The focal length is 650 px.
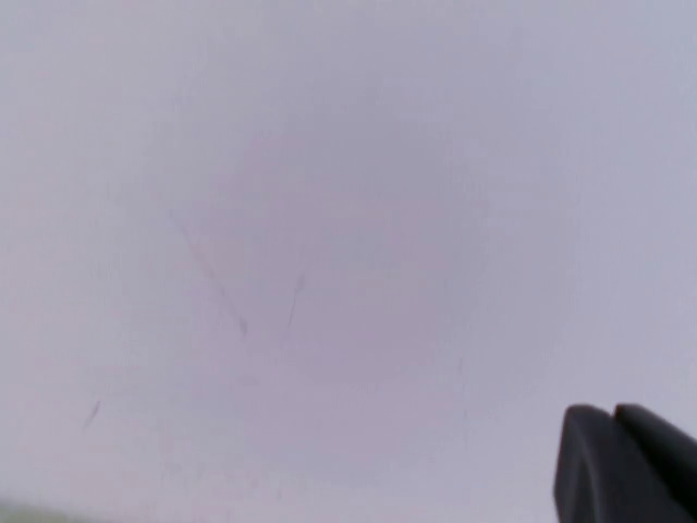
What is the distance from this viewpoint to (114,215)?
0.53 meters

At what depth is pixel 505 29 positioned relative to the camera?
472 millimetres

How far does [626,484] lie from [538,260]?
0.42 m

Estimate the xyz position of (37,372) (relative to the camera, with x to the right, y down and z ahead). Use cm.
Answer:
(-25.3, 8.7, 55.5)

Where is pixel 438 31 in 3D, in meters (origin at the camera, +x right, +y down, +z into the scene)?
(0.072, -0.172, 0.477)

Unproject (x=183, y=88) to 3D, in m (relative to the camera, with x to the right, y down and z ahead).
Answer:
(-0.119, -0.138, 0.505)

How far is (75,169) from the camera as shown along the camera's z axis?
52.6 cm

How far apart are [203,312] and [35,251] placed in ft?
0.47

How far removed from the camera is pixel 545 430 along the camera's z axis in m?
0.51

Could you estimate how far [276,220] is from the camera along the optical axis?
51.6 centimetres

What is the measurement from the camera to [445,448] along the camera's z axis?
522mm

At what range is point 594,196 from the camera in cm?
48.5

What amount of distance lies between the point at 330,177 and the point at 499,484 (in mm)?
276

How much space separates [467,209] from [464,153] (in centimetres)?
4.2

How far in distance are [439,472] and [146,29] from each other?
0.41m

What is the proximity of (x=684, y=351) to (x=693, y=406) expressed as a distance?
4.3 cm

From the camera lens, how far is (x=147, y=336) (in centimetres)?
54.6

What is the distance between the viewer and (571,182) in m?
0.48
